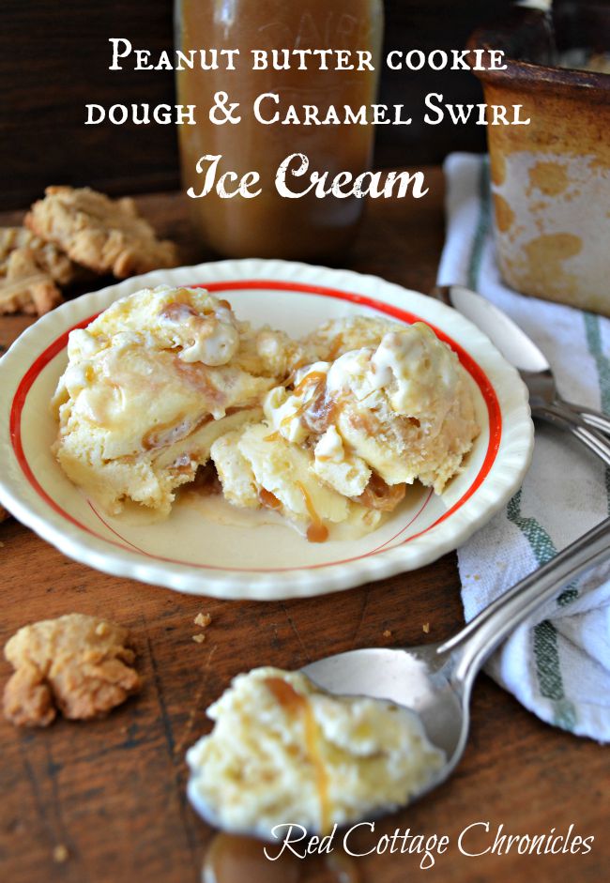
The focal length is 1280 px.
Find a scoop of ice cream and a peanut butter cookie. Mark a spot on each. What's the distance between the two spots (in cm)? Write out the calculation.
Scoop of ice cream: at (305, 756), depth ≈ 25.8 cm
Peanut butter cookie: at (99, 232), depth ≈ 41.8 cm
Difference in the image plane ≈ 14.8 cm
Depth difference = 41.8 − 25.8 = 16.0 cm
Distance = √(difference in the image plane² + depth difference²) = √(14.8² + 16.0²) = 21.8 cm
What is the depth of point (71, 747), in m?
0.28
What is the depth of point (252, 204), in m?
0.41
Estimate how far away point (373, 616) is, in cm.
30.9
